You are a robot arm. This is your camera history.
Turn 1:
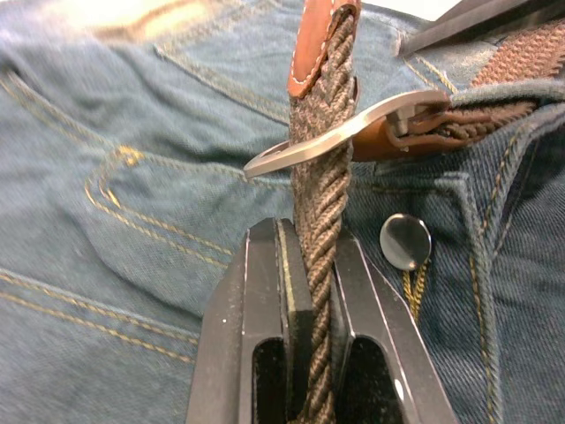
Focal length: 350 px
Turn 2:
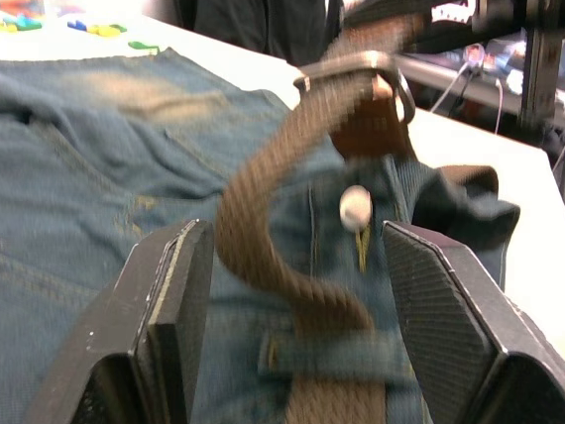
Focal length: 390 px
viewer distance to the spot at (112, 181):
27.1 cm
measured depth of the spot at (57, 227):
22.5 cm
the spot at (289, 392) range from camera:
16.8 cm
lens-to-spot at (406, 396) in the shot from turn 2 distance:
17.2 cm
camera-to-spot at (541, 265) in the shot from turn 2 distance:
32.7 cm
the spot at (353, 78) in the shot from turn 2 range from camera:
15.2 cm
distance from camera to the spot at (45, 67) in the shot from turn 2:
43.4 cm
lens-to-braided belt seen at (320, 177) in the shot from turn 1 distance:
7.1 cm
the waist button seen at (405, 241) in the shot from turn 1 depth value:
9.3 cm
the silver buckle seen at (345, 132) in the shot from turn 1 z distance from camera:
6.6 cm
